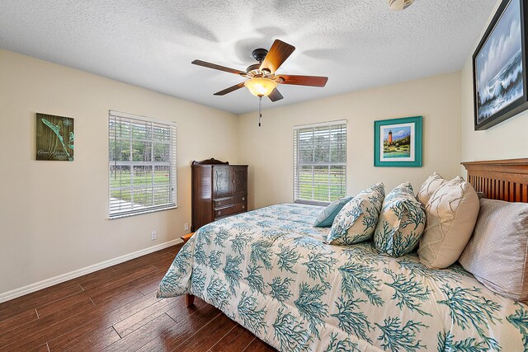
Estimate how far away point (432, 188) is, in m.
1.630
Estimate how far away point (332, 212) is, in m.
1.985
